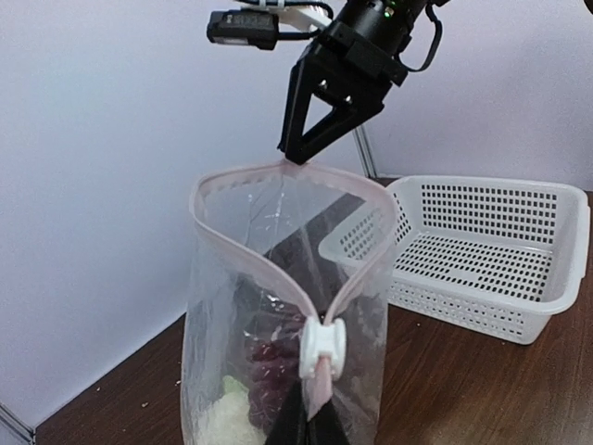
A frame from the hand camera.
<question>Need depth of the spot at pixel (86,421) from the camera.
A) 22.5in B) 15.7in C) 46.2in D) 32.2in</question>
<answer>B)</answer>
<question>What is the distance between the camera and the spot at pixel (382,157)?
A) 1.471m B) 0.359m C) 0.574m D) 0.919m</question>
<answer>D)</answer>
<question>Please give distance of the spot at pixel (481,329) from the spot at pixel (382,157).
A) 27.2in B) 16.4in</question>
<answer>A)</answer>
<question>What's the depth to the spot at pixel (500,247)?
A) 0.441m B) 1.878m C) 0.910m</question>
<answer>A)</answer>
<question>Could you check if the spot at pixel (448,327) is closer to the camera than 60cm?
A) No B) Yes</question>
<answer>B)</answer>
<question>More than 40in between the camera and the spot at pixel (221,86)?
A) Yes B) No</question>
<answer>B)</answer>
